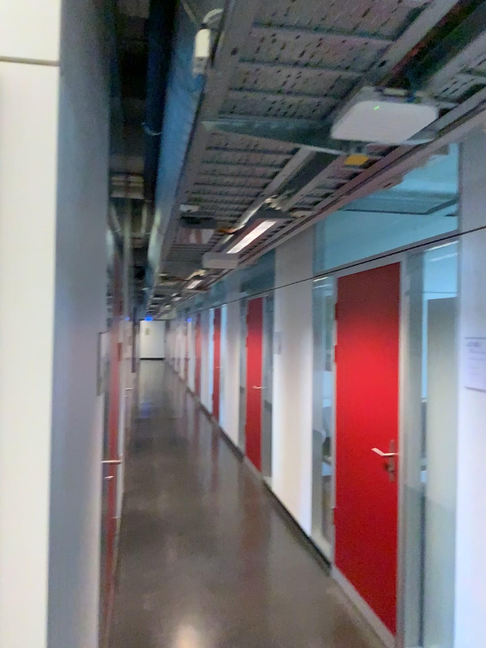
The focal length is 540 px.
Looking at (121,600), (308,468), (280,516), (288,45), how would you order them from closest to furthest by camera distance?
(288,45), (121,600), (308,468), (280,516)

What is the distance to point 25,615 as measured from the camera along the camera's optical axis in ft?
2.88

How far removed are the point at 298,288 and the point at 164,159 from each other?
2118 mm

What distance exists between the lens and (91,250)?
1.37 m

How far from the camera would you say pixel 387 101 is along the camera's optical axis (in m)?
1.35

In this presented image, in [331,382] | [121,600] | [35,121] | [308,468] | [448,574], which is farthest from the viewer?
[308,468]

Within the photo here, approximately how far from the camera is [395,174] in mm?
2090

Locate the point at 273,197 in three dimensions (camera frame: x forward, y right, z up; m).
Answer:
(2.43, 0.14, 0.54)

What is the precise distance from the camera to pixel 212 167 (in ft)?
6.63

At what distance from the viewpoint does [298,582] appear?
3684 millimetres

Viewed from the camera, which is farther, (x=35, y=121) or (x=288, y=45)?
(x=288, y=45)

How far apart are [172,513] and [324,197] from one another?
3596 millimetres

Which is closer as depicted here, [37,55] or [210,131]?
[37,55]

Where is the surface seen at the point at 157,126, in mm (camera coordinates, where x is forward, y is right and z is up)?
(2832, -448, 1002)

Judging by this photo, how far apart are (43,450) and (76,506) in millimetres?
418

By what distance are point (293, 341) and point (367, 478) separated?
1.72 metres

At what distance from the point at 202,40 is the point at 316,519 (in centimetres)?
362

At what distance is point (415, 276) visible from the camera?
2.80 m

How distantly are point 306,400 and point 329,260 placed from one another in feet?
3.75

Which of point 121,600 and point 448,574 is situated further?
point 121,600

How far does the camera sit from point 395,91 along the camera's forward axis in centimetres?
140

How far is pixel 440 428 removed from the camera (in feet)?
8.55

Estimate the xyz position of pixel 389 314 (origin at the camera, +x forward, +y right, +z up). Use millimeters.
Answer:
(2965, 815, 17)
